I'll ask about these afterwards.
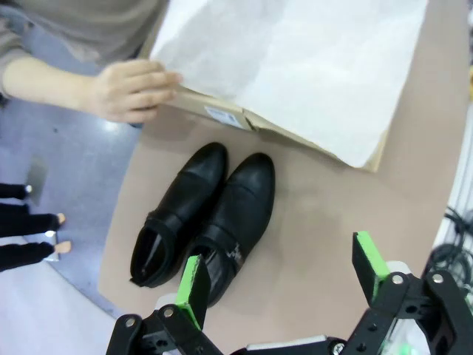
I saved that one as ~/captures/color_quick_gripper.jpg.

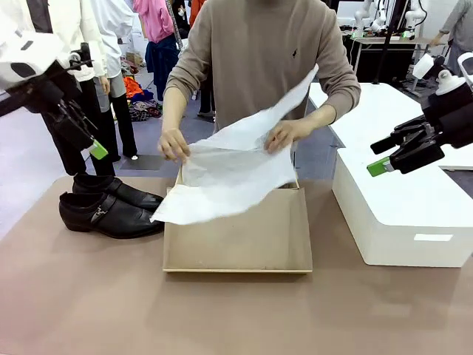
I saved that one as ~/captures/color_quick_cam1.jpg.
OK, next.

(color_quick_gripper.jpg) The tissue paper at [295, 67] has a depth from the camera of 33 centimeters.
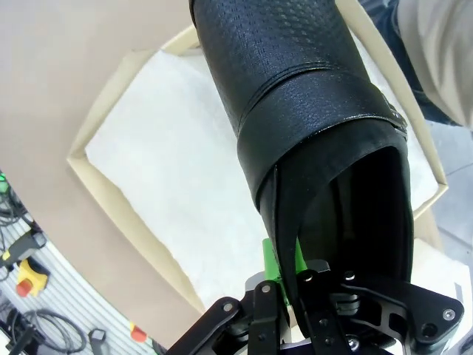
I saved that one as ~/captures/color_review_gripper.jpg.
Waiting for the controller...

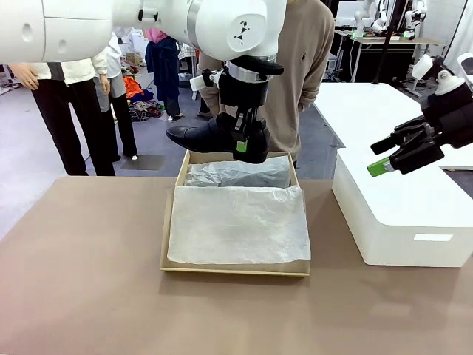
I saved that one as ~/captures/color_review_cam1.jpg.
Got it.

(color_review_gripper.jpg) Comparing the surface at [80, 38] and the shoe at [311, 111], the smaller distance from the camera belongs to the shoe at [311, 111].
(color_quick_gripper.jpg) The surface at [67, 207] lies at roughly 172 centimeters from the camera.
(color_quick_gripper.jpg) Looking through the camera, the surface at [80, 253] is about 166 centimeters away.
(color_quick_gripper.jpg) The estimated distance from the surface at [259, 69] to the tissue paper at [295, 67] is 5 centimeters.
